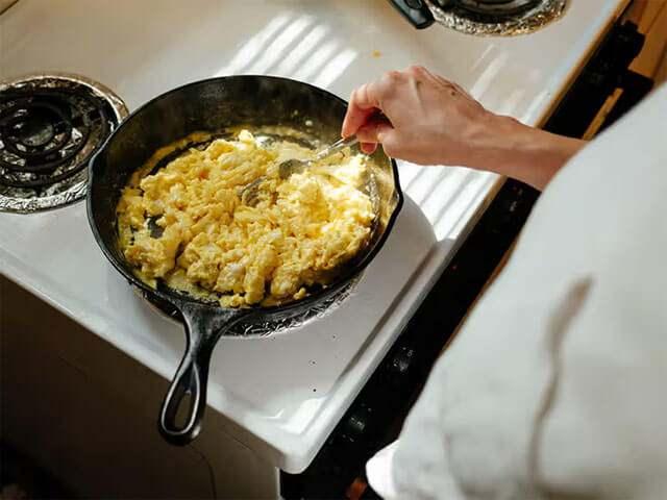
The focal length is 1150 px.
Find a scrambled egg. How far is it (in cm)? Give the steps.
Location: (236, 232)
Opposite edges: (119, 226), (371, 216)
Apparent size = sqrt((371 - 119)^2 + (226 - 216)^2) = 252 px
True size ≈ 21.5 cm
Distance from the camera = focal length * true size / apparent size = 1150 * 21.5 / 252 = 98.1 cm
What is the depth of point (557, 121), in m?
1.14
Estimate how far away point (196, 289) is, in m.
0.96
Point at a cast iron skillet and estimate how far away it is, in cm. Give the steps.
Location: (216, 119)
Opposite edges: (163, 434), (256, 78)
Apparent size = sqrt((256 - 163)^2 + (434 - 78)^2) = 368 px
True size ≈ 32.6 cm
Distance from the camera = focal length * true size / apparent size = 1150 * 32.6 / 368 = 101.9 cm
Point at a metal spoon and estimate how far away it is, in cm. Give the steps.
Location: (294, 168)
Opposite edges: (241, 197), (355, 135)
Apparent size = sqrt((355 - 241)^2 + (197 - 135)^2) = 130 px
True size ≈ 11.6 cm
Distance from the camera = focal length * true size / apparent size = 1150 * 11.6 / 130 = 102.6 cm
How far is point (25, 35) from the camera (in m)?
1.17
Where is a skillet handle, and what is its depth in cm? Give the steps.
Location: (194, 370)
Opposite edges: (172, 444), (212, 307)
Apparent size = sqrt((212 - 172)^2 + (444 - 307)^2) = 143 px
True size ≈ 10.5 cm
Distance from the camera = focal length * true size / apparent size = 1150 * 10.5 / 143 = 84.4 cm
